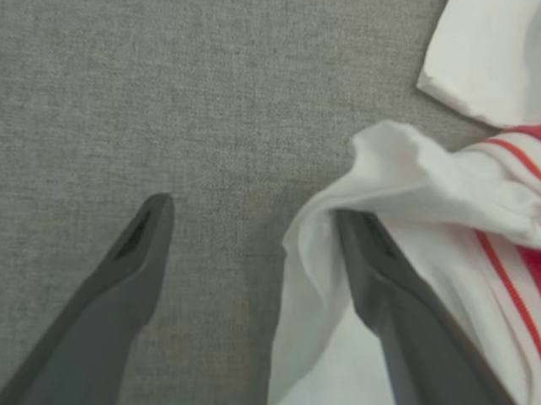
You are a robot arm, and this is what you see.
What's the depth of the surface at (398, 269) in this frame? 8.3 centimeters
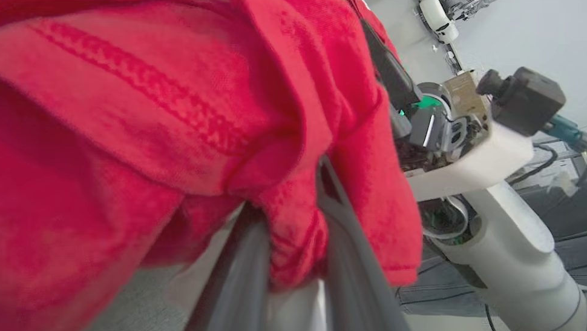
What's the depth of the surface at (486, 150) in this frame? 17.7 centimeters
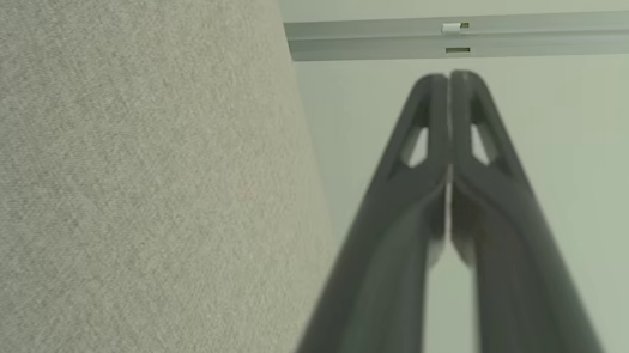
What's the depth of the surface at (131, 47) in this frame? 24.1 centimeters
